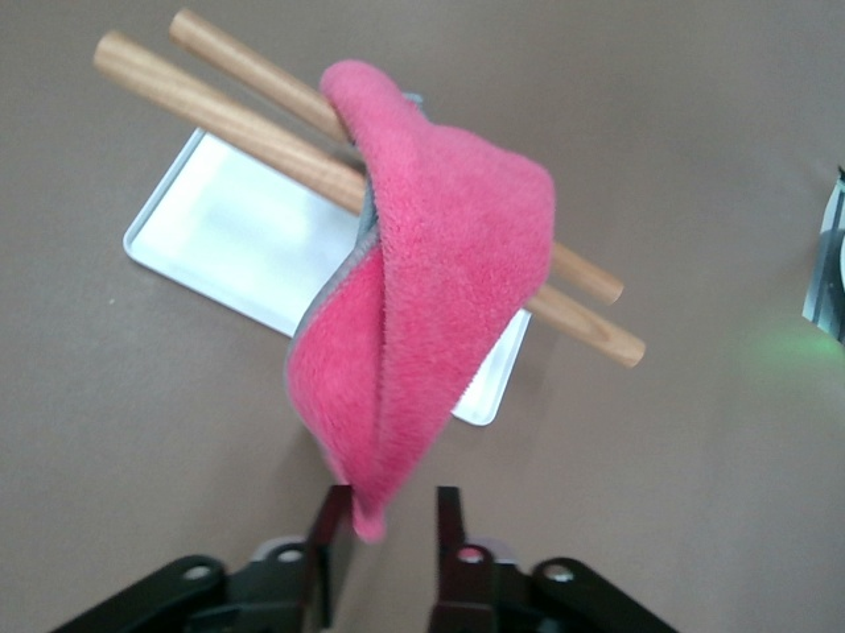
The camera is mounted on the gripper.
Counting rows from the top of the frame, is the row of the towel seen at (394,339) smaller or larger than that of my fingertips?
smaller
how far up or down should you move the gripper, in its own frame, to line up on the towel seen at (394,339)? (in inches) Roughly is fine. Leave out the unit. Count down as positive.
-2
